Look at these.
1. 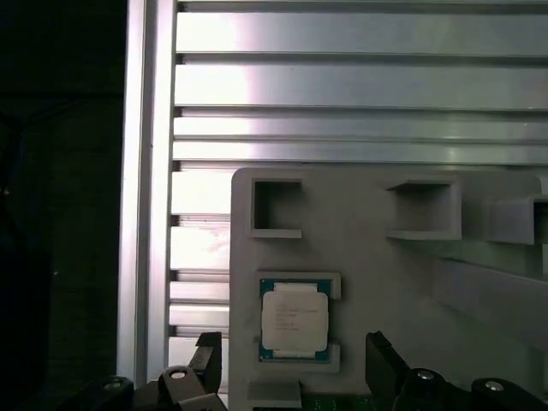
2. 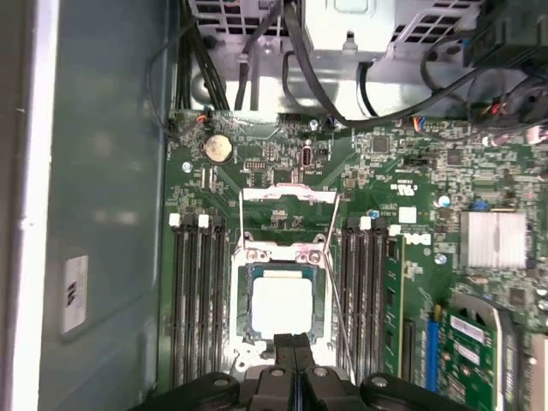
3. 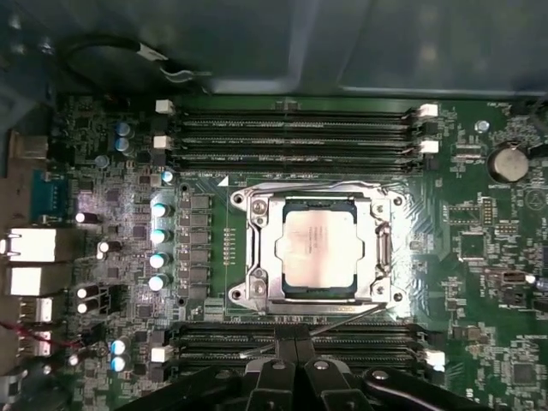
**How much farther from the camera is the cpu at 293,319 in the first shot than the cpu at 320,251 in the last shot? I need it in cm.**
2.9 centimetres.

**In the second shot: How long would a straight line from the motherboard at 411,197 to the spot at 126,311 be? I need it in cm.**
21.3 centimetres.

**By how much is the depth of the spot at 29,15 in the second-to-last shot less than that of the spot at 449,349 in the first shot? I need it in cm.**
12.6 centimetres.

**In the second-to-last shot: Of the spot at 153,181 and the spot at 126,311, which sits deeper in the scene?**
The spot at 153,181.

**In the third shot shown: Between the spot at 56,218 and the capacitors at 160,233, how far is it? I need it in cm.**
6.3 centimetres.

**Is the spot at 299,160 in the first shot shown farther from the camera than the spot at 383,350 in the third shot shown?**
Yes.

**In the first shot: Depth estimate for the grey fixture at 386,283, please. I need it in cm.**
23.5 centimetres.

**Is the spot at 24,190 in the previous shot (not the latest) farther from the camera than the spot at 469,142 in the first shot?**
No.

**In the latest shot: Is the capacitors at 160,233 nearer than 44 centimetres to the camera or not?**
Yes.

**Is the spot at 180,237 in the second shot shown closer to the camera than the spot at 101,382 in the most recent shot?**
No.

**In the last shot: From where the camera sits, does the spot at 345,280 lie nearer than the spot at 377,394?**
No.

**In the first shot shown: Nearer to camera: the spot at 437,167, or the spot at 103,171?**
The spot at 437,167.

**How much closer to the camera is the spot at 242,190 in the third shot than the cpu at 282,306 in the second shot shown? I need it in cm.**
4.5 centimetres.

